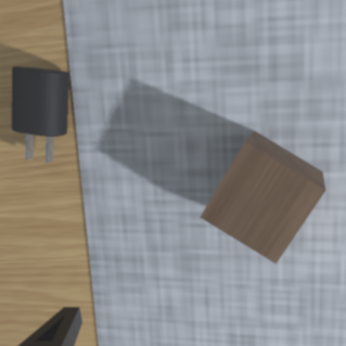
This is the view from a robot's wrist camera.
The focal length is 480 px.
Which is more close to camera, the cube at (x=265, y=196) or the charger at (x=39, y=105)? the cube
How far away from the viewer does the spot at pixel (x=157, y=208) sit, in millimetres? 295 millimetres
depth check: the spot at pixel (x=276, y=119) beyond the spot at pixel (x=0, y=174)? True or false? false
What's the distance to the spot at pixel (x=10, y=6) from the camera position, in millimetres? 295 millimetres
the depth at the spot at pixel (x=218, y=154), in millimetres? 278 millimetres
